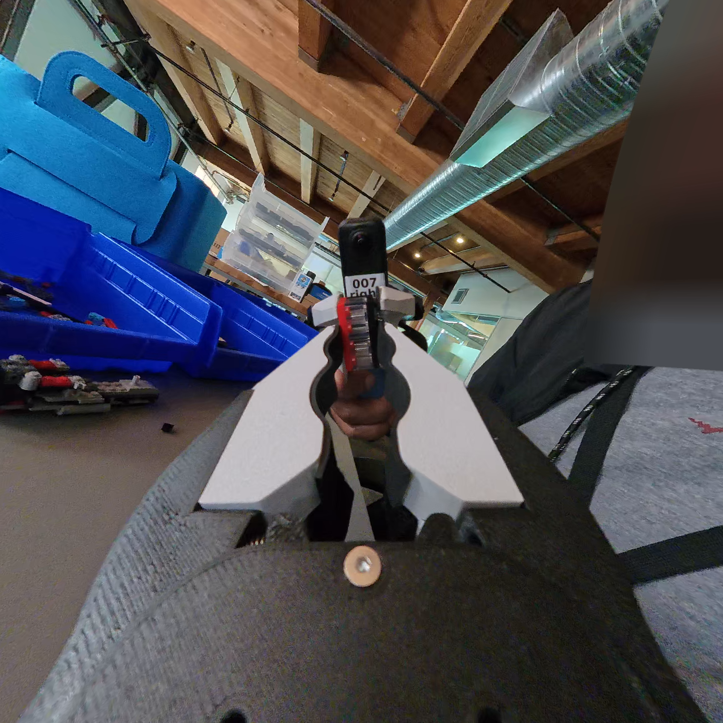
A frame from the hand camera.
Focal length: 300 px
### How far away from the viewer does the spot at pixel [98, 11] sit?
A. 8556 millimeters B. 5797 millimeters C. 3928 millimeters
C

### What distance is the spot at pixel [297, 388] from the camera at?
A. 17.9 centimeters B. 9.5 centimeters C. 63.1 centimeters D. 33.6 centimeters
B

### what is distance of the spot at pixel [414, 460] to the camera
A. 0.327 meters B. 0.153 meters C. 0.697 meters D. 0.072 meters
D

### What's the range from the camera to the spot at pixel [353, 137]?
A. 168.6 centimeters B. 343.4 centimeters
B

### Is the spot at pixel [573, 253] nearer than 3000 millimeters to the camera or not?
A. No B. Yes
A

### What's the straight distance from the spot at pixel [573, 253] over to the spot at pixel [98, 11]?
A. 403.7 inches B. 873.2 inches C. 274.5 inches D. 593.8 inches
C

